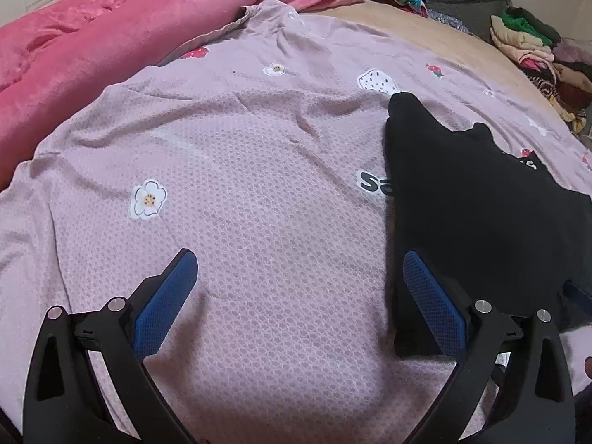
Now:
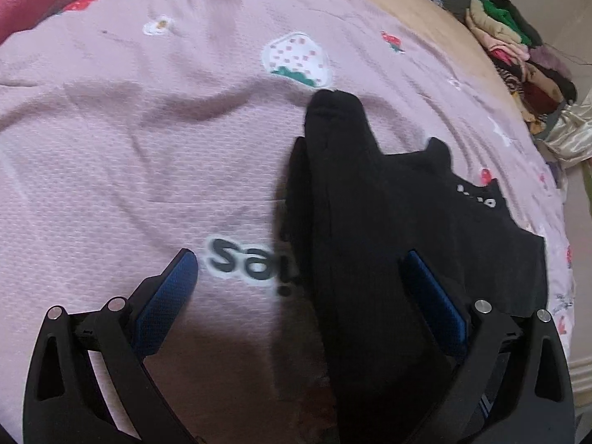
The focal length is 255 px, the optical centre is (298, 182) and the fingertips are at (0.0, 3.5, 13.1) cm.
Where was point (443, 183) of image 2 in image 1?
[488, 147]
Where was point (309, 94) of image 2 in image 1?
[390, 98]
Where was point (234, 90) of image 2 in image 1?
[354, 97]
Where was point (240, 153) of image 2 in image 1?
[364, 131]
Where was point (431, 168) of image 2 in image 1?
[478, 138]
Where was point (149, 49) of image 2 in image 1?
[278, 83]
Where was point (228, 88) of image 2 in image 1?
[350, 95]
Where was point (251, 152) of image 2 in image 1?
[370, 131]
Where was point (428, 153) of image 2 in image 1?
[475, 130]
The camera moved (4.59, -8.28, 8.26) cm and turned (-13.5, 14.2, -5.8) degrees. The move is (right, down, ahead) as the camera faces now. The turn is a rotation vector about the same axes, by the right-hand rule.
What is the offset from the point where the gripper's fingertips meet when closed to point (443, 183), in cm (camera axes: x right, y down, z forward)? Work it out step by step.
Match in image 1: (488, 147)
Lens distortion: large, but it mostly cancels out here
Corrected for the turn = (488, 147) rotated by (13.5, -14.2, 5.8) degrees = (415, 107)
Shift in y = 107 - 183 = -76 px
Pixels from centre = 107 - 182 = -75 px
Depth = (focal length * move down - pixels from centre * move ahead) / shift = (255 * (-8.28) - (-75) * 8.26) / (-76) = (-2111.4 - (-619.5)) / (-76) = -1491.9 / (-76) = 19.6 cm
Right of the camera ~ 12.6 cm
Down from the camera ~ 0.1 cm
Offset = (right, down, depth) - fingertips = (12.6, 0.1, 19.6) - (0.0, 3.5, 13.1) = (12.6, -3.4, 6.5) cm
Between the fingers? no
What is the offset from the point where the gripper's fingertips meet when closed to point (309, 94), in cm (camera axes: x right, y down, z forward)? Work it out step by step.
Match in image 1: (390, 98)
Lens distortion: too large to triangulate
Depth ~ 17.6 cm
Right of the camera ~ 0.8 cm
Down from the camera ~ -6.4 cm
Offset = (right, down, depth) - fingertips = (0.8, -6.4, 17.6) - (0.0, 3.5, 13.1) = (0.8, -9.9, 4.5) cm
Between the fingers? no
